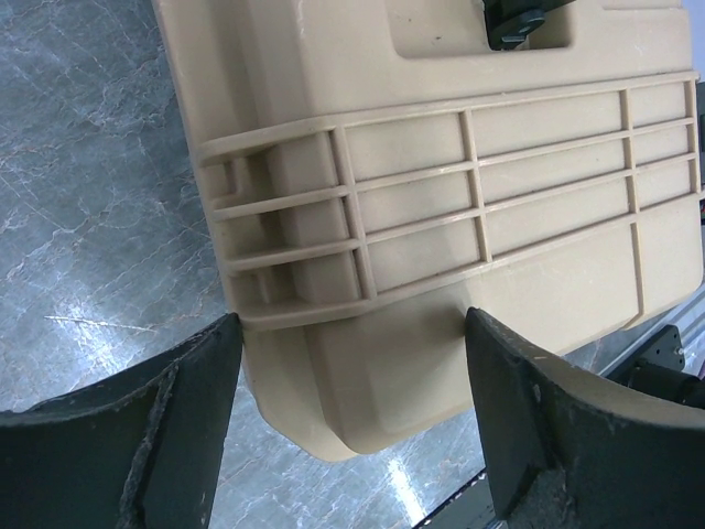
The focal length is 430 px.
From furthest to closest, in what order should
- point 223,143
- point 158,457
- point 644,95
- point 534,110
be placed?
point 644,95 → point 534,110 → point 223,143 → point 158,457

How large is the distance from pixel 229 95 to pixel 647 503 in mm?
137

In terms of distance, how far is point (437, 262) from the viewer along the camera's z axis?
144 millimetres

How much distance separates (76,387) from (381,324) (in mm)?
260

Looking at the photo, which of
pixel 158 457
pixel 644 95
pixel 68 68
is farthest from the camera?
pixel 68 68

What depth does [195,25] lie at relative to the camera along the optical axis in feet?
0.421

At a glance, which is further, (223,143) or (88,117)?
(88,117)

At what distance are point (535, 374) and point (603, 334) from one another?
0.414 ft

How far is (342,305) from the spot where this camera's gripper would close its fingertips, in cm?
2.1

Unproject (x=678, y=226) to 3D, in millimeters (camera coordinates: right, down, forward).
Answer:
(149, -18, 199)

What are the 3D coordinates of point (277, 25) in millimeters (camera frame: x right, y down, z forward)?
(-22, -65, 116)

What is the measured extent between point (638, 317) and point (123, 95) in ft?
1.075

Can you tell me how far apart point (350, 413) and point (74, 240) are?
0.787 feet

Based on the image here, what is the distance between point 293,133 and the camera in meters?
0.119

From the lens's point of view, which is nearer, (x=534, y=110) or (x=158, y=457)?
(x=158, y=457)

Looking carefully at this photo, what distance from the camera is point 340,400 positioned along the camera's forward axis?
140 mm

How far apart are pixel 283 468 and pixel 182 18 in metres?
0.336

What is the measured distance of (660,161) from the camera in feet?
0.613

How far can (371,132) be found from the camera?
0.419 ft

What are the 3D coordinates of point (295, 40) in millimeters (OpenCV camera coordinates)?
(-17, -61, 117)

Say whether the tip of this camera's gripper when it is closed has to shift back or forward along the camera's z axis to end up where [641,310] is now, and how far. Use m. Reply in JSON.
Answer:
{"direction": "forward", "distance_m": 0.046}

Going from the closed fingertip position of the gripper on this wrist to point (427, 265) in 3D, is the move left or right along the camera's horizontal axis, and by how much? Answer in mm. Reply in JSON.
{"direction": "right", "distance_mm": 25}

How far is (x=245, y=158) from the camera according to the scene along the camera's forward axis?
13.1cm

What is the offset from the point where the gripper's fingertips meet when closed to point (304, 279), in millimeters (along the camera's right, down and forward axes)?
(-15, -15, -15)

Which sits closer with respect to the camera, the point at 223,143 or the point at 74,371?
the point at 223,143

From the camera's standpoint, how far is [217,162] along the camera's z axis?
0.131 meters

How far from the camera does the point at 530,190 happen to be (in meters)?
0.160
